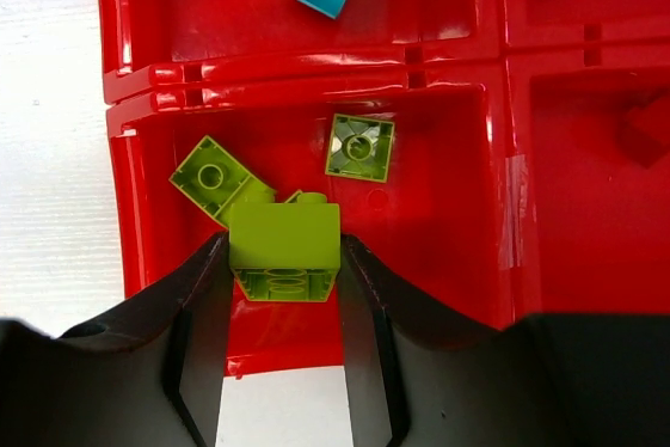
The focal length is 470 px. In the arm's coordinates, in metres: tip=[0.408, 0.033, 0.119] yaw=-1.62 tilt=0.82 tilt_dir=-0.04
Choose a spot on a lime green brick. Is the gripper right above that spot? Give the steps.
Lime green brick: at (286, 233)
Going straight down, the gripper lands at: (283, 243)
Error right in the image ~ 0.002 m
Error up in the image ~ 0.005 m
Image right, in the arm's axes = (cos(yaw), sin(yaw)) = (cos(-1.62), sin(-1.62)) = (-0.049, -0.999)
Image up, in the arm's axes = (-sin(yaw), cos(yaw)) = (0.999, -0.049)
Move = error right * image right + error up * image up = 0.002 * (-0.049, -0.999) + 0.005 * (0.999, -0.049) = (0.005, -0.002) m
Target = tip + move = (0.408, 0.033) + (0.005, -0.002) = (0.413, 0.031) m
Distance to move = sqrt(0.005**2 + (-0.002)**2) = 0.005 m
Lined up (within 0.02 m)? 0.005 < 0.02, so yes
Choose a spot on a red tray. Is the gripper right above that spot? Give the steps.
Red tray: at (306, 72)
Going straight down, the gripper lands at: (283, 243)
Error right in the image ~ 0.008 m
Error up in the image ~ 0.059 m
Image right, in the arm's axes = (cos(yaw), sin(yaw)) = (cos(-1.62), sin(-1.62)) = (-0.049, -0.999)
Image up, in the arm's axes = (-sin(yaw), cos(yaw)) = (0.999, -0.049)
Move = error right * image right + error up * image up = 0.008 * (-0.049, -0.999) + 0.059 * (0.999, -0.049) = (0.059, -0.011) m
Target = tip + move = (0.408, 0.033) + (0.059, -0.011) = (0.467, 0.022) m
Distance to move = sqrt(0.059**2 + (-0.011)**2) = 0.060 m
Lined up (within 0.02 m)? 0.060 >= 0.02, so no
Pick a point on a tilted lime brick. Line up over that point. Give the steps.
Tilted lime brick: at (211, 177)
Going straight down, the gripper lands at: (283, 243)
Error right in the image ~ -0.040 m
Error up in the image ~ 0.017 m
Image right, in the arm's axes = (cos(yaw), sin(yaw)) = (cos(-1.62), sin(-1.62)) = (-0.049, -0.999)
Image up, in the arm's axes = (-sin(yaw), cos(yaw)) = (0.999, -0.049)
Move = error right * image right + error up * image up = -0.040 * (-0.049, -0.999) + 0.017 * (0.999, -0.049) = (0.019, 0.039) m
Target = tip + move = (0.408, 0.033) + (0.019, 0.039) = (0.427, 0.072) m
Distance to move = sqrt(0.019**2 + 0.039**2) = 0.043 m
Already lined up (within 0.02 m)? 0.043 >= 0.02, so no
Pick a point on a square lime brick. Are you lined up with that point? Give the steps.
Square lime brick: at (361, 147)
Going straight down, the gripper lands at: (283, 243)
Error right in the image ~ 0.037 m
Error up in the image ~ 0.032 m
Image right, in the arm's axes = (cos(yaw), sin(yaw)) = (cos(-1.62), sin(-1.62)) = (-0.049, -0.999)
Image up, in the arm's axes = (-sin(yaw), cos(yaw)) = (0.999, -0.049)
Move = error right * image right + error up * image up = 0.037 * (-0.049, -0.999) + 0.032 * (0.999, -0.049) = (0.030, -0.039) m
Target = tip + move = (0.408, 0.033) + (0.030, -0.039) = (0.438, -0.006) m
Distance to move = sqrt(0.030**2 + (-0.039)**2) = 0.049 m
Lined up (within 0.02 m)? 0.049 >= 0.02, so no
